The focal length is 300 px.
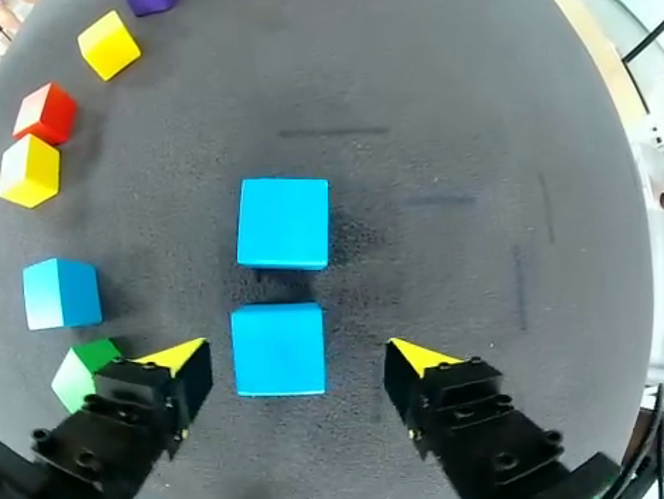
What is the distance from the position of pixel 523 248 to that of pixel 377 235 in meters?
0.084

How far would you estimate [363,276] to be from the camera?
12.8 centimetres

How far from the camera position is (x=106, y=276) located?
0.382ft

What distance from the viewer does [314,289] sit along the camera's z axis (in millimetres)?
126

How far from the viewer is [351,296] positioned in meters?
0.127

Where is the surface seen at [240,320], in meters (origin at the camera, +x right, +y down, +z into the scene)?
(-0.029, 0.023, 0.092)

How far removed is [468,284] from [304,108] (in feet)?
0.384

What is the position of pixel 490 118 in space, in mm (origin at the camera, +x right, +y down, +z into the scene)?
(95, -76, 146)

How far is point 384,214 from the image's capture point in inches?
5.21

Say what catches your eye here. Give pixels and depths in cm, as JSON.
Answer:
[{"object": "blue cube", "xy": [280, 348], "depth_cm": 9.3}]

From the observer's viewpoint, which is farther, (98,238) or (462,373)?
(98,238)

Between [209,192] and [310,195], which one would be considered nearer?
[310,195]

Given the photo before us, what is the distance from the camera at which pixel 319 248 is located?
9.8 centimetres

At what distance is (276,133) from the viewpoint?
0.434 ft

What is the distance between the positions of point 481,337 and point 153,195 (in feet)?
0.570

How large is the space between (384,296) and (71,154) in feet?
0.633

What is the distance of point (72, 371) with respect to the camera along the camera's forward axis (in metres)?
0.081

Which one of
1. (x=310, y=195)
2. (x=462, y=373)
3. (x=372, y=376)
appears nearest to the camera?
(x=462, y=373)
